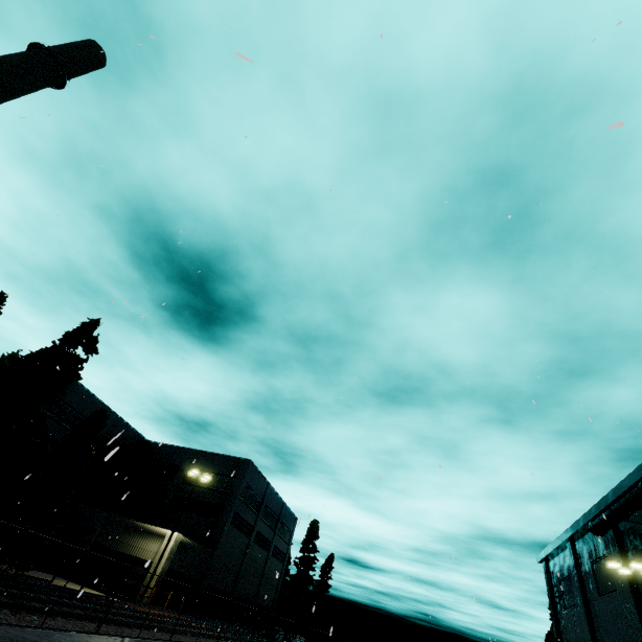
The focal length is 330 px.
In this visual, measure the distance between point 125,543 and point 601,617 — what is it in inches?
1686

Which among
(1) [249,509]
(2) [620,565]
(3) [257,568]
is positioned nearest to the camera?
(2) [620,565]

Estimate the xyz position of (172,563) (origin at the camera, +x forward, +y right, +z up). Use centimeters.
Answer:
(2927, -1319, -2160)

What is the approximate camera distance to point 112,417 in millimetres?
40934

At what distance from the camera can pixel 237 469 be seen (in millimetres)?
41169

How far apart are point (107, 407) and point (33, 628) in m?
34.9

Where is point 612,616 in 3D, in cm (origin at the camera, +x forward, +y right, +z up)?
(2790, 2433, -2496)

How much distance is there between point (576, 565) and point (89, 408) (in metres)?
54.7

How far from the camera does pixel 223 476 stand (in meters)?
40.9

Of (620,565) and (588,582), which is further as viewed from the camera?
(588,582)

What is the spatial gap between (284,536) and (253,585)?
10473mm

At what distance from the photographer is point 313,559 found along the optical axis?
227ft

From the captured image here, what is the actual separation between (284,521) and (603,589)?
4006cm

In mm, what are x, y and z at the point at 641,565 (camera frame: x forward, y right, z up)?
(20635, 19768, -15260)

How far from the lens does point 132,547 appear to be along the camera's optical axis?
29.5m

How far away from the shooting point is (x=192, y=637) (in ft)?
60.3

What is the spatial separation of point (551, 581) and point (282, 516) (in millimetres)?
36184

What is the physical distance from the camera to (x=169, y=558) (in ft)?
94.1

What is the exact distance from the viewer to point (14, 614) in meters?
9.80

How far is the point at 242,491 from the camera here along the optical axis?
40589 millimetres

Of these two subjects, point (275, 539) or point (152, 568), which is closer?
point (152, 568)

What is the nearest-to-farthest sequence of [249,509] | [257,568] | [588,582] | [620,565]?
[620,565], [588,582], [249,509], [257,568]

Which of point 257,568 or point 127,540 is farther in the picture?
point 257,568
